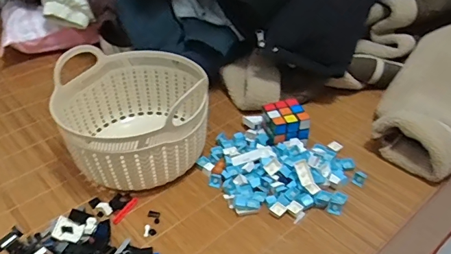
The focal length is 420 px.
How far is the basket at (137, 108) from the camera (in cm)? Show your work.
Edge pixels: (49, 111), (208, 111)
Actual size ≈ 24.6 cm
Apparent size = 208 − 49 = 159 px
Distance from the camera = focal length × actual size ÷ apparent size = 420 × 24.6 ÷ 159 = 65.0 cm
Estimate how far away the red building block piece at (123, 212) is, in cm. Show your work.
Edge pixels: (137, 198), (113, 223)
Actual size ≈ 4.9 cm
Apparent size = √((137 − 113)² + (223 − 198)²) = 35 px
Distance from the camera = focal length × actual size ÷ apparent size = 420 × 4.9 ÷ 35 = 58.8 cm
